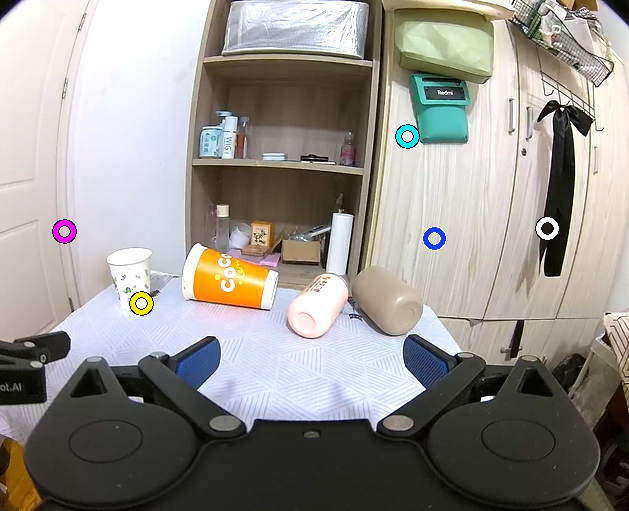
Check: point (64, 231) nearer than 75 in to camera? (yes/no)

yes

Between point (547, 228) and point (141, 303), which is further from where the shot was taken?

point (547, 228)

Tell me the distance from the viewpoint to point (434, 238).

27.0 in

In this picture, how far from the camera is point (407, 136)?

23.9 in

